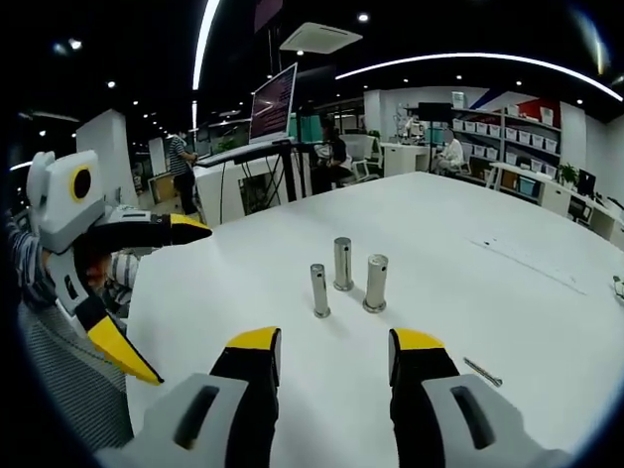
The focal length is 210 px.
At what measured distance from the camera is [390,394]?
12.3 centimetres

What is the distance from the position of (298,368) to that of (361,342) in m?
0.065

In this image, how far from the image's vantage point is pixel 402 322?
0.190 m

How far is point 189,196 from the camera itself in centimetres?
303.5

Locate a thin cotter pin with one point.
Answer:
(481, 372)

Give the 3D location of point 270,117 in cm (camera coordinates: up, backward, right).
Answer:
(38.1, -60.5, -14.0)

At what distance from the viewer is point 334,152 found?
217.9 centimetres

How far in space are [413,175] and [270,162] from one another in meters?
1.418

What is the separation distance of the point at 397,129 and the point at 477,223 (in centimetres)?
582.3

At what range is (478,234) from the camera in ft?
1.085

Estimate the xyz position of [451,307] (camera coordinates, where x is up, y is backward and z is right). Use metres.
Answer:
(-0.085, -0.192, 0.160)

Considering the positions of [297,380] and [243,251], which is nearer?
[297,380]

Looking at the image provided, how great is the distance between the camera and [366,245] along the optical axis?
0.340 m

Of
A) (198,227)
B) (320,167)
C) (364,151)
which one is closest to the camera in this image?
(198,227)

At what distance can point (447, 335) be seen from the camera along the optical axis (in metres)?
0.161

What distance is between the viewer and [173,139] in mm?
2407

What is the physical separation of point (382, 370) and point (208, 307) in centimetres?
21.3

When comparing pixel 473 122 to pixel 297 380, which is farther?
pixel 473 122
